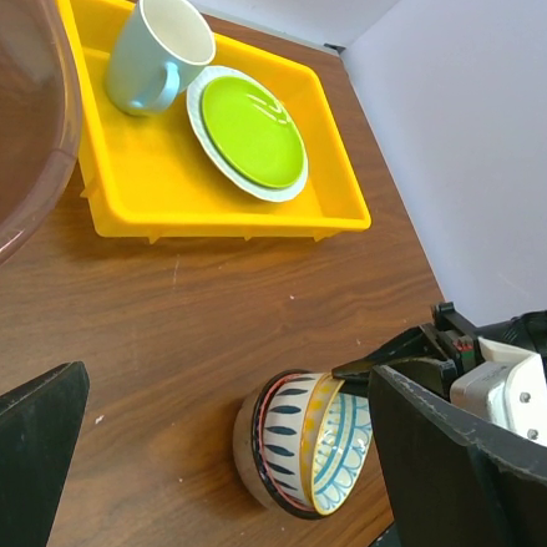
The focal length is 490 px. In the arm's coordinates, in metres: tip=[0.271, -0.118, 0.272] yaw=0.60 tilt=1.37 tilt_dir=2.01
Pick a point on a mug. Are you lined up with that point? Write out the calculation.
Mug: at (165, 45)
Where the gripper would land if lowered straight down: (8, 466)
Error right in the picture ≈ 0.040 m
Error up in the picture ≈ 0.377 m
Picture right, in the arm's axes = (cos(yaw), sin(yaw)) = (cos(0.60), sin(0.60)) = (0.825, 0.565)
Picture up, in the arm's axes = (-sin(yaw), cos(yaw)) = (-0.565, 0.825)
Move = error right * picture right + error up * picture up = 0.040 * (0.825, 0.565) + 0.377 * (-0.565, 0.825) = (-0.180, 0.334) m
Goal = tip + move = (0.271, -0.118) + (-0.180, 0.334) = (0.091, 0.216) m
Length of the move = sqrt((-0.180)^2 + 0.334^2) = 0.379 m
Lined up (within 0.02 m)? 0.379 >= 0.02, so no
